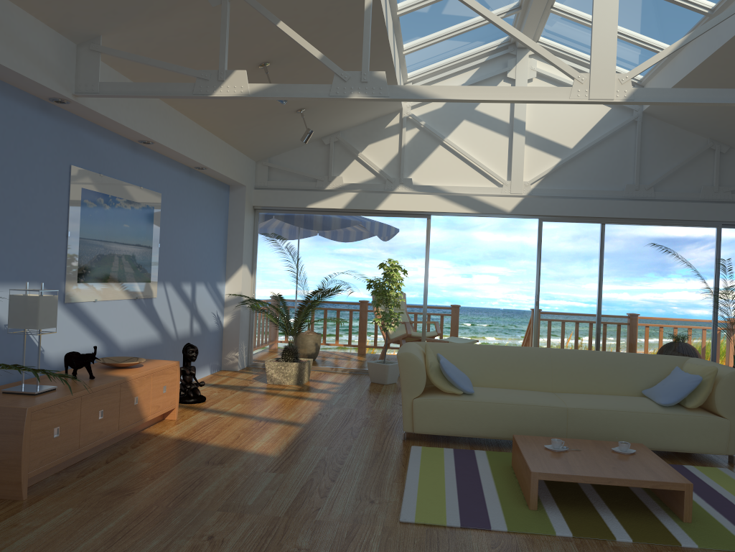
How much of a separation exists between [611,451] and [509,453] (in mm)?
787

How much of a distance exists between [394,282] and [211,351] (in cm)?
222

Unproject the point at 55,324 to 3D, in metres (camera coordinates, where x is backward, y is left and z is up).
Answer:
(-3.60, 1.76, -0.27)

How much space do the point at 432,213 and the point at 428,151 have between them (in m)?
0.77

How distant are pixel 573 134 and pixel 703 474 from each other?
4.57 meters

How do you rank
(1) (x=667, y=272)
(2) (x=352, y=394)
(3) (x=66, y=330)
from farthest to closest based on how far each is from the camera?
(1) (x=667, y=272) > (2) (x=352, y=394) > (3) (x=66, y=330)

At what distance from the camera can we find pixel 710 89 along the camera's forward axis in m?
3.58

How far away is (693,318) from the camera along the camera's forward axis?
24.1ft

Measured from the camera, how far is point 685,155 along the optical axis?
292 inches

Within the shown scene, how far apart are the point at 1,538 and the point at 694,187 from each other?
744cm

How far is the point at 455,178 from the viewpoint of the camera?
7.70 meters

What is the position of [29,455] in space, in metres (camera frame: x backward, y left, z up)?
(-3.17, 1.68, -0.89)

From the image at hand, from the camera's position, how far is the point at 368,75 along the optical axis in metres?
3.79

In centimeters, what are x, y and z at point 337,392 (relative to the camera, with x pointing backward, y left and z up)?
(-644, 30, -118)

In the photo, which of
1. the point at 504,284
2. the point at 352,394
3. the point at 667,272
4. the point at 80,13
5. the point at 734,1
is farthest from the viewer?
the point at 504,284

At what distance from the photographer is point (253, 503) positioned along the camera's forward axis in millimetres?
3241

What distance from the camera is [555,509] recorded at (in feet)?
10.8

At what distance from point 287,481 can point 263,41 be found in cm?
318

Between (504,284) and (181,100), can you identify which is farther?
(504,284)

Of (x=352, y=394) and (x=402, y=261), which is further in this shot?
(x=402, y=261)

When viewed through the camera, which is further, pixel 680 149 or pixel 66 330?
pixel 680 149

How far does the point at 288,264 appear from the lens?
795cm

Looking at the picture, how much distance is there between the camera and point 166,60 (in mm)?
4572
